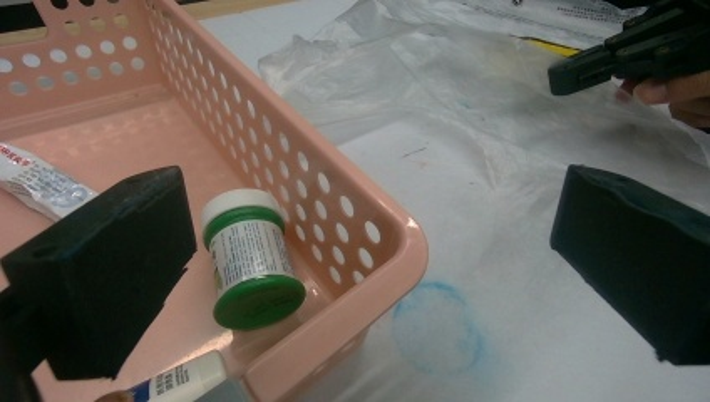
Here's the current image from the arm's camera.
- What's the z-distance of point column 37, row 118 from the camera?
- Approx. 25.4cm
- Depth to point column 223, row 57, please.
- Approx. 17.7cm
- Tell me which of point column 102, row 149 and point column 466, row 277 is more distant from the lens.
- Point column 102, row 149
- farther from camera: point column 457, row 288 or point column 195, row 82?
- Point column 195, row 82
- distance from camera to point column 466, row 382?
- Approx. 16.5cm
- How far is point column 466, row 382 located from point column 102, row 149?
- Approx. 26.0cm
